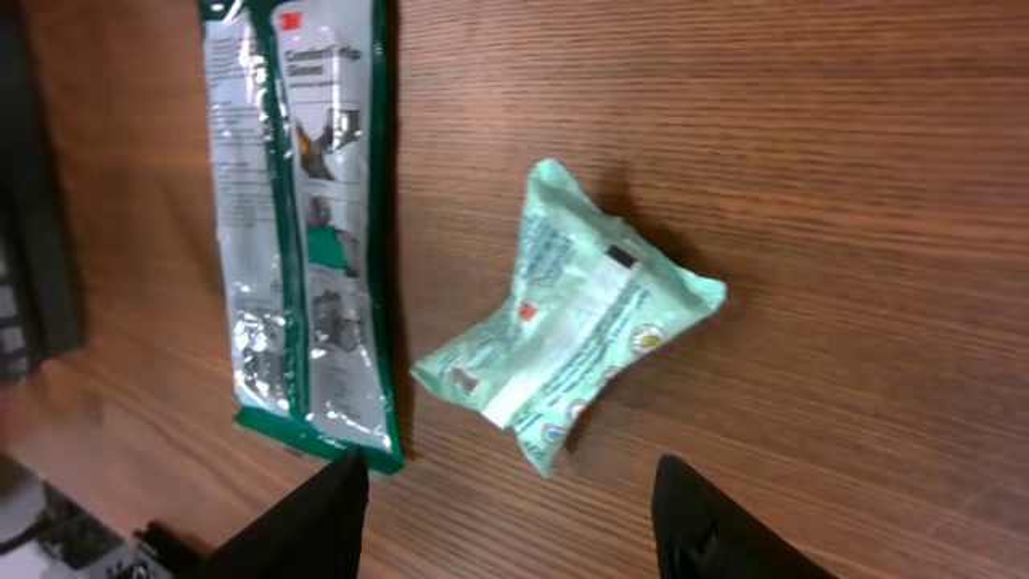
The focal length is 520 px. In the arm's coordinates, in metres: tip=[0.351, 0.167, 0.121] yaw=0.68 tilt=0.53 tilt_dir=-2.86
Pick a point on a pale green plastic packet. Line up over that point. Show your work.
Pale green plastic packet: at (605, 299)
Going straight down, the gripper lands at: (644, 334)
Offset right in the image ≈ -0.013 m
Offset up in the image ≈ 0.011 m
Image right, in the arm's axes = (cos(yaw), sin(yaw)) = (cos(0.68), sin(0.68)) = (0.778, 0.629)
Image up, in the arm's axes = (-sin(yaw), cos(yaw)) = (-0.629, 0.778)
Move = offset right × image right + offset up × image up = -0.013 × (0.778, 0.629) + 0.011 × (-0.629, 0.778) = (-0.017, 0.000) m
Target = tip + move = (0.351, 0.167) + (-0.017, 0.000) = (0.334, 0.167) m
Distance to move = √((-0.017)² + 0.000²) = 0.017 m
Lined up to begin with (within 0.02 m)? 0.017 < 0.02, so yes
